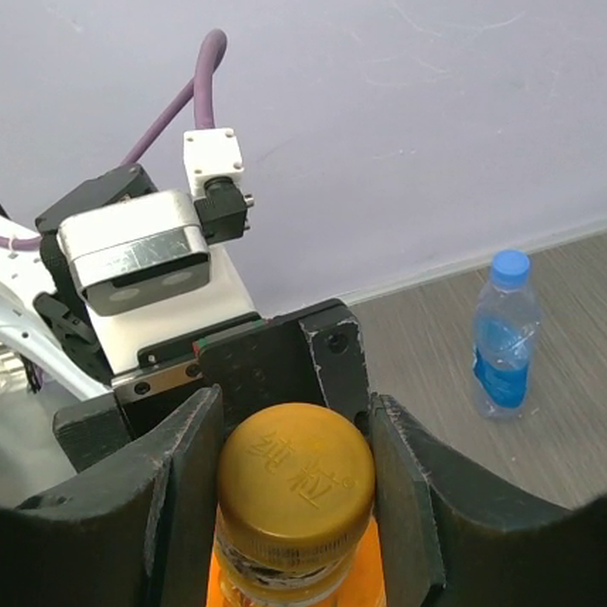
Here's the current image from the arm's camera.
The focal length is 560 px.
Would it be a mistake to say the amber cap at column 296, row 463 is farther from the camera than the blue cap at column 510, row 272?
yes

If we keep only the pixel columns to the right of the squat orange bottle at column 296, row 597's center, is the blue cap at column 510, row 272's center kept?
yes

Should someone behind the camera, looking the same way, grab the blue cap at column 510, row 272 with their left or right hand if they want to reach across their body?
left

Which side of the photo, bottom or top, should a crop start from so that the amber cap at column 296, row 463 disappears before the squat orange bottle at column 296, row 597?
top

